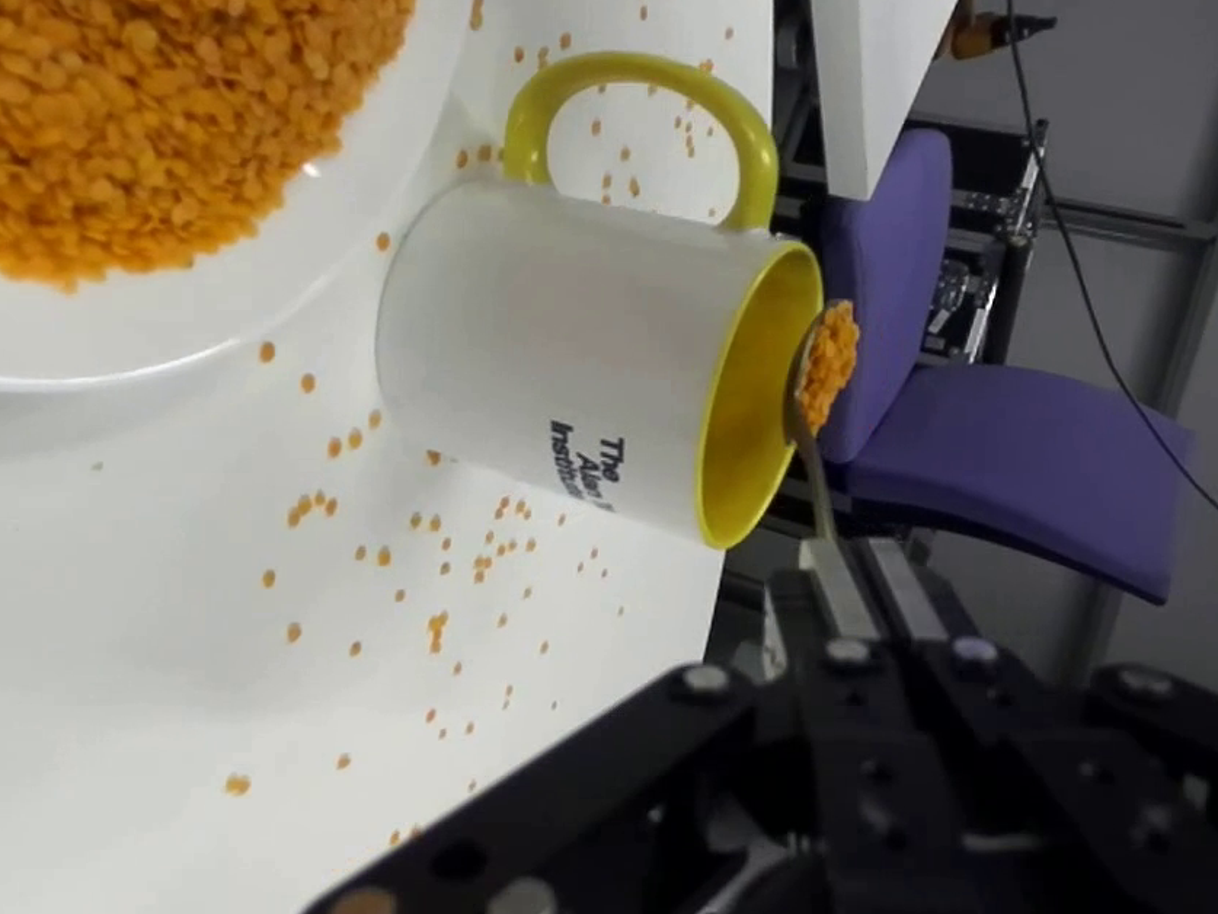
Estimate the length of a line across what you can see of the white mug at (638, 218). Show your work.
True size ~ 10.8 cm
Edge pixels: (548, 486), (689, 67)
Size in pixels = sqrt((689 - 548)**2 + (486 - 67)**2) = 442 px
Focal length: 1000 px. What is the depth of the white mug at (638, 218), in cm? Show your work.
Depth = focal length * true size / size in pixels = 1000 * 10.8 / 442 = 24.4 cm
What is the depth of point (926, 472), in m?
1.497
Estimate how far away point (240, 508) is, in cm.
23.2
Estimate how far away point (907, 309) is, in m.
1.598
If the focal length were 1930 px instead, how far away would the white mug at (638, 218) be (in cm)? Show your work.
Depth = focal length * true size / size in pixels = 1930 * 10.8 / 442 = 47.2 cm
